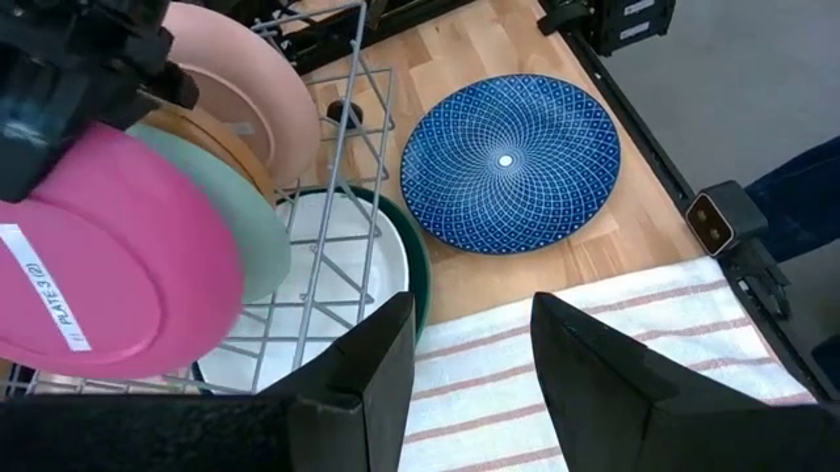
Q1. Compared with the pink plate at <121, 270>, is the blue patterned plate at <512, 156> farther from the camera or closer to it?
1) closer
2) farther
A1. 2)

Q2. Is the width of the blue patterned plate at <512, 156> under 30 cm?
1) No
2) Yes
A2. 2)

Q3. In terms of the image's left and right, which way does the pink plate at <121, 270> go to reach the blue patterned plate at <512, 156>?
1) left
2) right
A3. 2)

Q4. Which direction, right or left, would a robot push the white label at <21, 249> to get it to the blue patterned plate at <512, 156>?
1) right
2) left
A4. 1)

Q5. Down or up in the picture: which way must the blue patterned plate at <512, 156> go to end up at the pink plate at <121, 270>?
1) down
2) up
A5. 1)

Q6. Relative to the photo, should the white label at <21, 249> be pushed down or up so it arrives at the blue patterned plate at <512, 156>?
1) down
2) up
A6. 2)

Q7. To get the blue patterned plate at <512, 156> over to the white label at <21, 249>, would it have to move closer to the camera or farther from the camera?
1) farther
2) closer
A7. 2)

